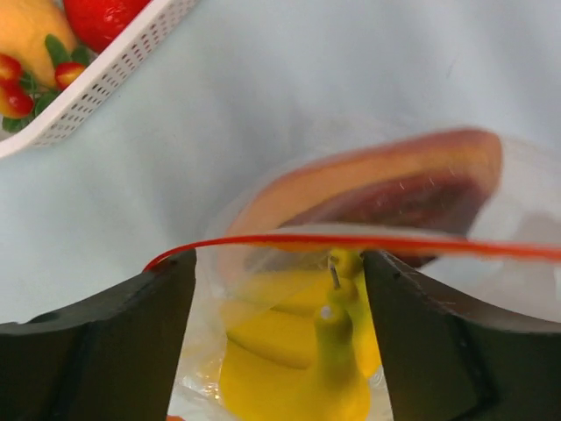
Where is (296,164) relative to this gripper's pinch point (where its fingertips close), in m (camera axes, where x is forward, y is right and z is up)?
(0.198, 0.015, 0.063)

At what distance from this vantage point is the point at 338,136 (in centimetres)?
35.3

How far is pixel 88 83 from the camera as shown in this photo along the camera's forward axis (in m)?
0.250

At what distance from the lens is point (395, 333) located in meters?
0.107

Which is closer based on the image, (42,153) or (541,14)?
(42,153)

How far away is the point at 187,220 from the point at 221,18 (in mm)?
205

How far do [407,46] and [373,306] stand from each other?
0.330 metres

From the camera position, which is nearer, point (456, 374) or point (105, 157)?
point (456, 374)

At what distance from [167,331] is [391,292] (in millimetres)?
75

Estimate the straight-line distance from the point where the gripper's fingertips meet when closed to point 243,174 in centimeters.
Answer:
20.2

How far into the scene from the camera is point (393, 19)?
364 millimetres

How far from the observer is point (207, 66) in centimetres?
34.0

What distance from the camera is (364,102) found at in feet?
1.174

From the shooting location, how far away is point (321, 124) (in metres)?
0.352

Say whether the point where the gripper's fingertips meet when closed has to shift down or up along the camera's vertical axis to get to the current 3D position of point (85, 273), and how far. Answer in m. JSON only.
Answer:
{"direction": "down", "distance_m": 0.043}

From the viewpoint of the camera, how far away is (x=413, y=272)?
108 mm

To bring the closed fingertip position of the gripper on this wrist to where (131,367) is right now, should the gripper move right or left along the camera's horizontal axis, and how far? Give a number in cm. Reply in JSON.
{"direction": "left", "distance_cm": 3.6}

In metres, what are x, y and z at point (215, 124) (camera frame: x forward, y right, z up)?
(0.339, -0.067, 0.083)

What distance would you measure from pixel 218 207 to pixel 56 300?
175 mm

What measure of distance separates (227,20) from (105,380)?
13.91 inches

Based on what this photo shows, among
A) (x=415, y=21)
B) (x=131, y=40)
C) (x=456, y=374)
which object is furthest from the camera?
(x=415, y=21)

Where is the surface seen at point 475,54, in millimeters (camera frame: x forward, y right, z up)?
(375, 212, 170)

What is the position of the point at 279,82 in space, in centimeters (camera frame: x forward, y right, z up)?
(34.8, -0.4, 12.9)

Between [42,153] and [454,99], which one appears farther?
[454,99]

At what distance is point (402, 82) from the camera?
14.31 inches

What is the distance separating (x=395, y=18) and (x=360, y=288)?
1.091 feet

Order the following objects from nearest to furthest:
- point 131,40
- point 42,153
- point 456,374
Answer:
point 456,374
point 131,40
point 42,153
